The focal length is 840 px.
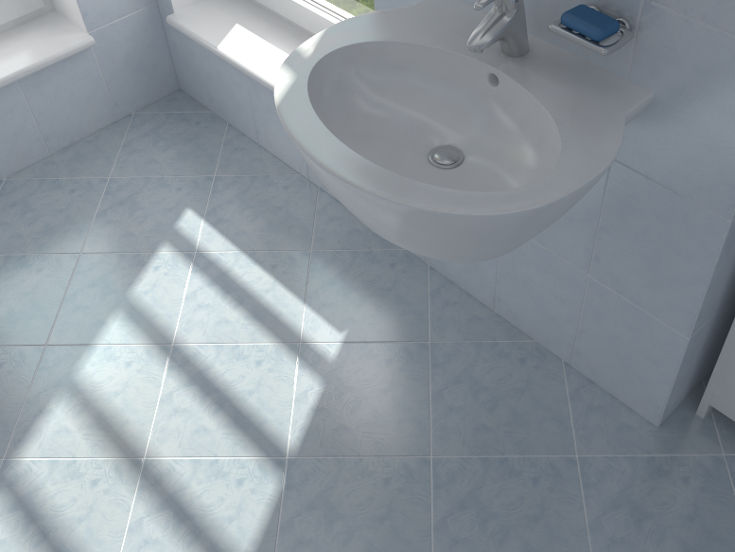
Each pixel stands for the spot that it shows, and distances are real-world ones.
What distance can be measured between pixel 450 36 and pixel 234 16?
1268 mm

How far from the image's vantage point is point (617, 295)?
1.79 metres

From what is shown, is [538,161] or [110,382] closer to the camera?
[538,161]

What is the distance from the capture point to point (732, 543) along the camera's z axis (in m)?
1.74

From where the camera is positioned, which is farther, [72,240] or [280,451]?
[72,240]

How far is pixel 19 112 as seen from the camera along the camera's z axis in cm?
261

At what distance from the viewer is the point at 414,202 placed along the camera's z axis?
1271 millimetres

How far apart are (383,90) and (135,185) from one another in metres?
1.26

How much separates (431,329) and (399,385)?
7.7 inches

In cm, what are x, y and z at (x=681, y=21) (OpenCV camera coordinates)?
(50, -40, 131)

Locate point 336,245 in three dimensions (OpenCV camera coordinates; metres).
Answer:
(-0.09, -0.09, 2.41)

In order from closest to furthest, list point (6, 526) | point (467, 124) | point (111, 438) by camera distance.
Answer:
point (467, 124), point (6, 526), point (111, 438)

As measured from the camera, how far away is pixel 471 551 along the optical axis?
1771mm

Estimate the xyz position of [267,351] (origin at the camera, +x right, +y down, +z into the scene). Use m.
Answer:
(-0.26, 0.19, 2.17)

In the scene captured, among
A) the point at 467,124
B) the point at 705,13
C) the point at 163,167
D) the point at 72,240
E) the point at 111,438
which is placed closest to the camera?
the point at 705,13

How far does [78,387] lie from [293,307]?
1.88 feet

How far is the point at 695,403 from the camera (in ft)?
6.49

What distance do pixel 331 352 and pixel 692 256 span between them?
95cm

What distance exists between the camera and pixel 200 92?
9.40 ft

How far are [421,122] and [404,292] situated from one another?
74 centimetres

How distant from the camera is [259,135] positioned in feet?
8.86

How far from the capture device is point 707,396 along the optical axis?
1.90 m

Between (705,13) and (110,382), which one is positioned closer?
(705,13)
